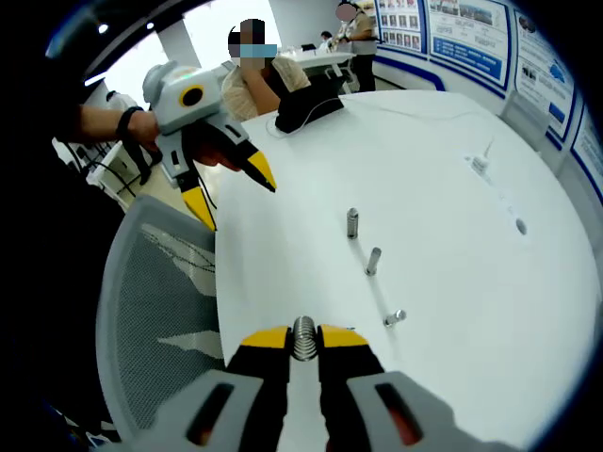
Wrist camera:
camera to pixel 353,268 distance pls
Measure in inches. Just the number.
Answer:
10.4
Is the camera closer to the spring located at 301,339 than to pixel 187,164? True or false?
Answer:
True.
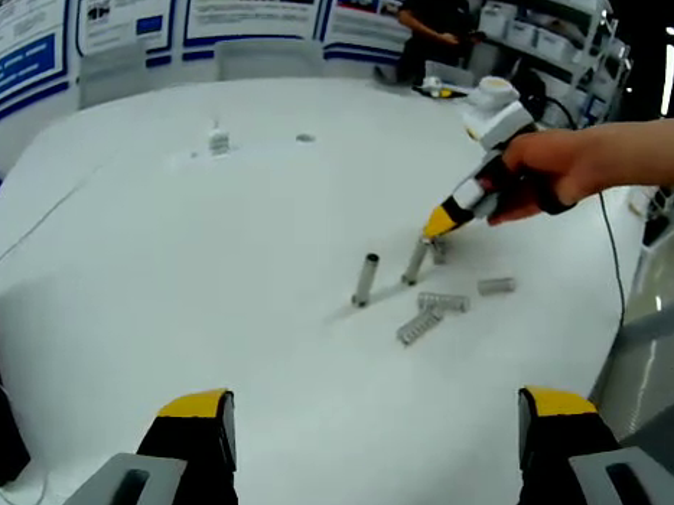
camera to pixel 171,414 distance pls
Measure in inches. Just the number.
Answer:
3.2
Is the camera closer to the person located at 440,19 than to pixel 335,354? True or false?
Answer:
False.
